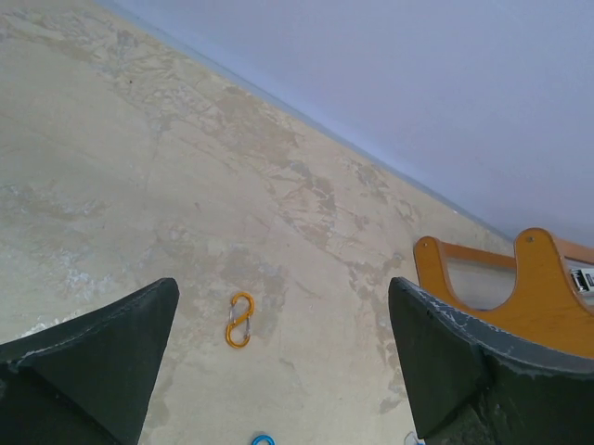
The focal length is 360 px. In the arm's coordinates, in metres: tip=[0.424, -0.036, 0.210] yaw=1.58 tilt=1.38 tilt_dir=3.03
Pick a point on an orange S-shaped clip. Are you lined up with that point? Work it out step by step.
Orange S-shaped clip: at (234, 322)
Spot straight below the gripper: (164, 355)
Error right in the image: about 0.057 m
Error up in the image: about 0.034 m
Image right, in the arm's axes = (cos(yaw), sin(yaw)) = (cos(1.58), sin(1.58)) = (-0.009, 1.000)
Image up, in the arm's axes = (-sin(yaw), cos(yaw)) = (-1.000, -0.009)
Move = error right * image right + error up * image up = 0.057 * (-0.009, 1.000) + 0.034 * (-1.000, -0.009) = (-0.035, 0.057) m
Target = tip + move = (0.424, -0.036) + (-0.035, 0.057) = (0.389, 0.021) m
Length of the move = sqrt((-0.035)^2 + 0.057^2) = 0.067 m
Lined up (within 0.02 m)? 0.067 >= 0.02, so no
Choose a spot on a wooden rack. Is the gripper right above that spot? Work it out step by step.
Wooden rack: at (545, 311)
Spot straight below the gripper: (164, 355)
Error right in the image: about 0.325 m
Error up in the image: about 0.047 m
Image right, in the arm's axes = (cos(yaw), sin(yaw)) = (cos(1.58), sin(1.58)) = (-0.009, 1.000)
Image up, in the arm's axes = (-sin(yaw), cos(yaw)) = (-1.000, -0.009)
Move = error right * image right + error up * image up = 0.325 * (-0.009, 1.000) + 0.047 * (-1.000, -0.009) = (-0.050, 0.325) m
Target = tip + move = (0.424, -0.036) + (-0.050, 0.325) = (0.374, 0.289) m
Length of the move = sqrt((-0.050)^2 + 0.325^2) = 0.329 m
Lined up (within 0.02 m)? 0.329 >= 0.02, so no
